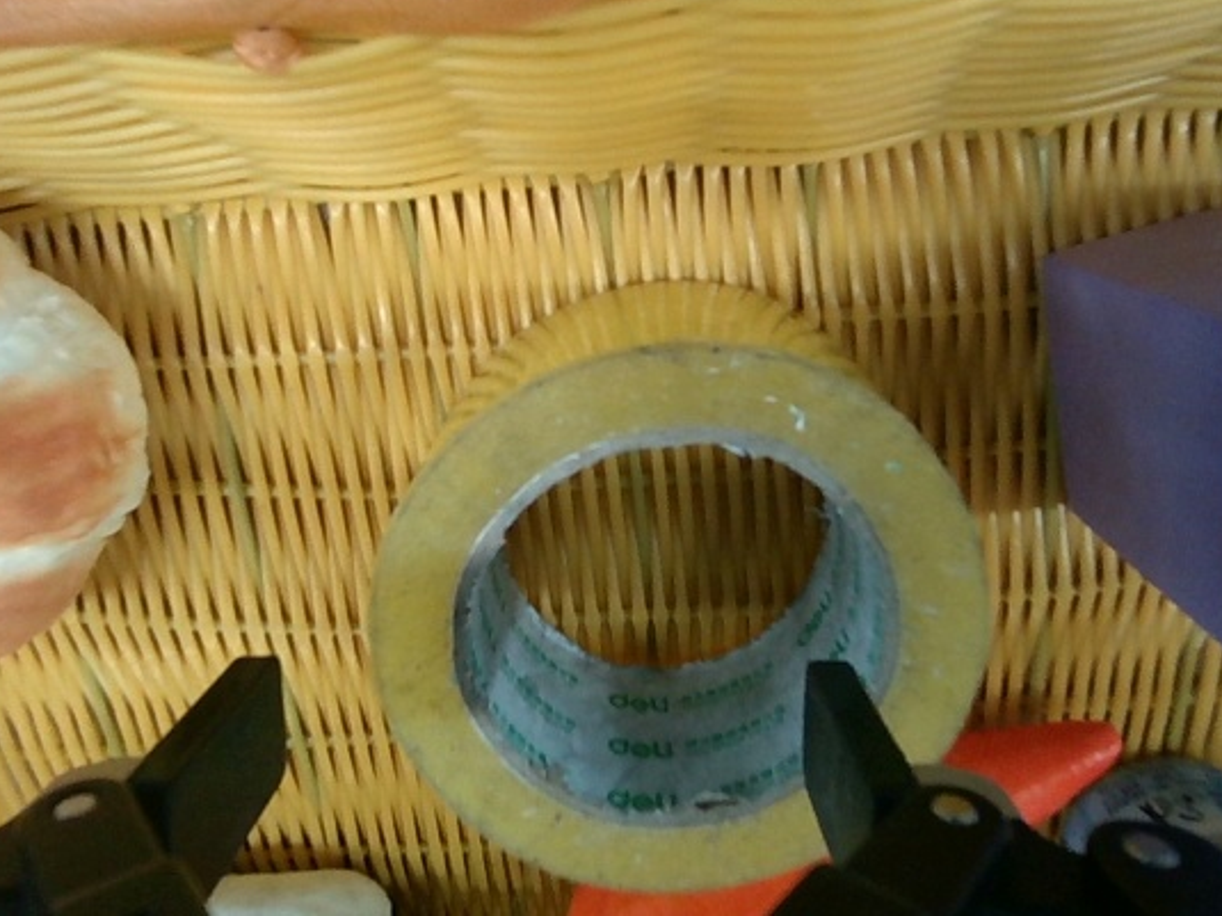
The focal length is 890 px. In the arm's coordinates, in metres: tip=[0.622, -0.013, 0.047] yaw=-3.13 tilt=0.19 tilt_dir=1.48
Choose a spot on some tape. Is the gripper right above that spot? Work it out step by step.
Tape: pixel (624, 777)
Going straight down, the gripper lands at: (558, 588)
Gap right in the image ≈ 0.015 m
Gap up in the image ≈ -0.024 m
Image right, in the arm's axes = (cos(yaw), sin(yaw)) = (cos(-3.13), sin(-3.13)) = (-1.000, -0.012)
Image up, in the arm's axes = (-sin(yaw), cos(yaw)) = (0.012, -1.000)
Move = gap right * image right + gap up * image up = 0.015 * (-1.000, -0.012) + (-0.024) * (0.012, -1.000) = (-0.015, 0.024) m
New position = tip + move = (0.622, -0.013) + (-0.015, 0.024) = (0.607, 0.011) m
Length of the move = sqrt((-0.015)^2 + 0.024^2) = 0.028 m
Lined up (within 0.02 m)? 0.028 >= 0.02, so no
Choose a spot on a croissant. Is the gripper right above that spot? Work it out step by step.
Croissant: pixel (1, 389)
Going straight down, the gripper lands at: (558, 588)
Gap right in the image ≈ -0.092 m
Gap up in the image ≈ 0.063 m
Image right, in the arm's axes = (cos(yaw), sin(yaw)) = (cos(-3.13), sin(-3.13)) = (-1.000, -0.012)
Image up, in the arm's axes = (-sin(yaw), cos(yaw)) = (0.012, -1.000)
Move = gap right * image right + gap up * image up = -0.092 * (-1.000, -0.012) + 0.063 * (0.012, -1.000) = (0.093, -0.062) m
New position = tip + move = (0.622, -0.013) + (0.093, -0.062) = (0.715, -0.075) m
Length of the move = sqrt(0.093^2 + (-0.062)^2) = 0.112 m
Lined up (within 0.02 m)? 0.112 >= 0.02, so no
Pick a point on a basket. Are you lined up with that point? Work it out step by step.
Basket: pixel (320, 163)
Going straight down, the gripper lands at: (558, 588)
Gap right in the image ≈ -0.042 m
Gap up in the image ≈ 0.098 m
Image right, in the arm's axes = (cos(yaw), sin(yaw)) = (cos(-3.13), sin(-3.13)) = (-1.000, -0.012)
Image up, in the arm's axes = (-sin(yaw), cos(yaw)) = (0.012, -1.000)
Move = gap right * image right + gap up * image up = -0.042 * (-1.000, -0.012) + 0.098 * (0.012, -1.000) = (0.043, -0.097) m
New position = tip + move = (0.622, -0.013) + (0.043, -0.097) = (0.665, -0.110) m
Length of the move = sqrt(0.043^2 + (-0.097)^2) = 0.106 m
Lined up (within 0.02 m)? 0.106 >= 0.02, so no
